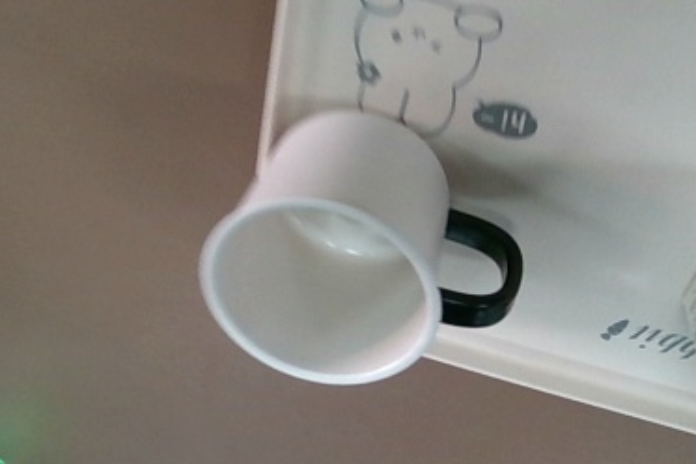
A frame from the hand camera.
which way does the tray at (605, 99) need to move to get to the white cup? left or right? Left
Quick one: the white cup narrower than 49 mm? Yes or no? No
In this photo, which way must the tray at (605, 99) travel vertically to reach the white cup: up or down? Down
